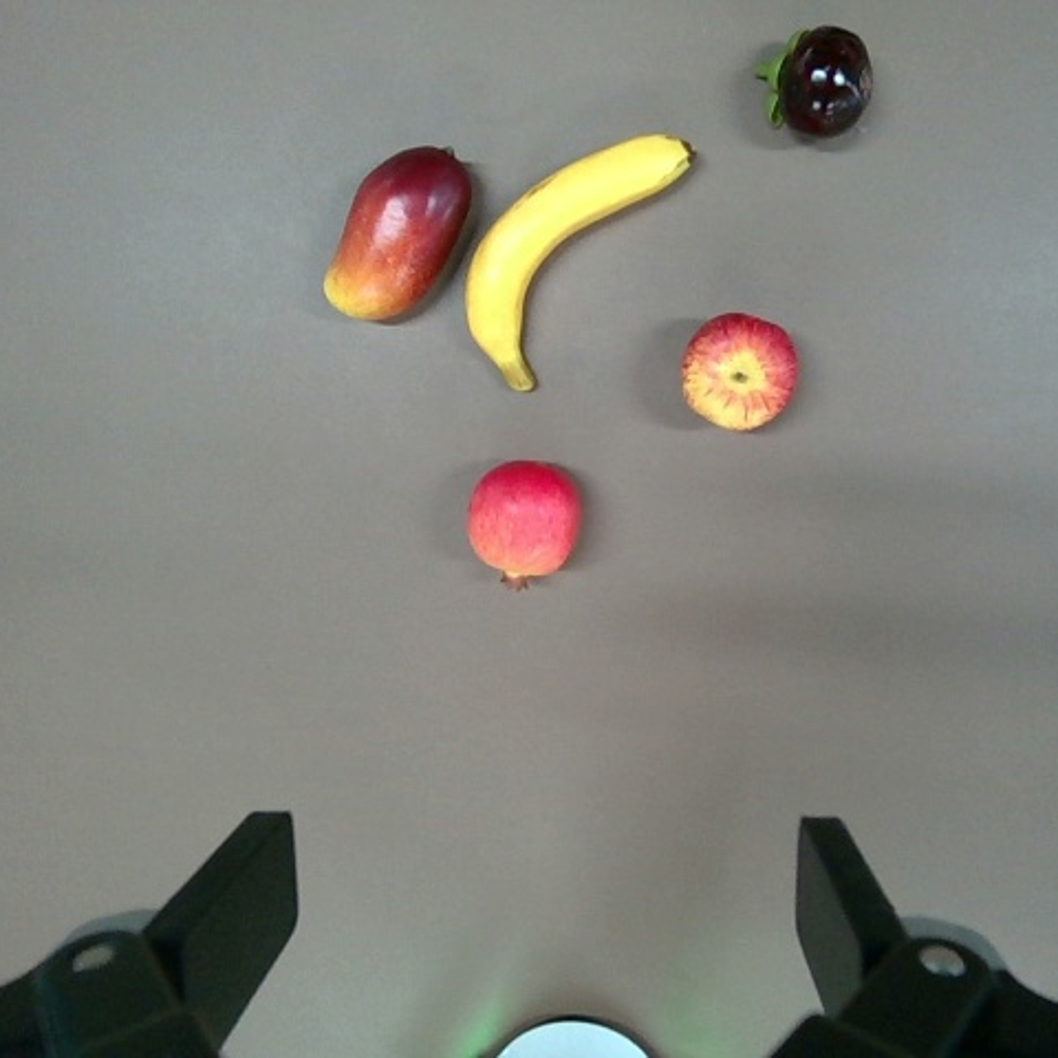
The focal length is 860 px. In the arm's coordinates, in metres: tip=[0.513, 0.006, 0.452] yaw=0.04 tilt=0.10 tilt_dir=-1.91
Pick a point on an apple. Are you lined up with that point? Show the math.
Apple: pixel (741, 358)
Spot straight below the gripper: (608, 511)
Error right in the image: about 0.087 m
Error up in the image: about 0.105 m
Image right, in the arm's axes = (cos(yaw), sin(yaw)) = (cos(0.04), sin(0.04)) = (0.999, 0.040)
Image up, in the arm's axes = (-sin(yaw), cos(yaw)) = (-0.040, 0.999)
Move = error right * image right + error up * image up = 0.087 * (0.999, 0.040) + 0.105 * (-0.040, 0.999) = (0.083, 0.108) m
Target = tip + move = (0.513, 0.006) + (0.083, 0.108) = (0.596, 0.114) m
Distance to move = sqrt(0.083^2 + 0.108^2) = 0.136 m
Lined up (within 0.02 m)? 0.136 >= 0.02, so no
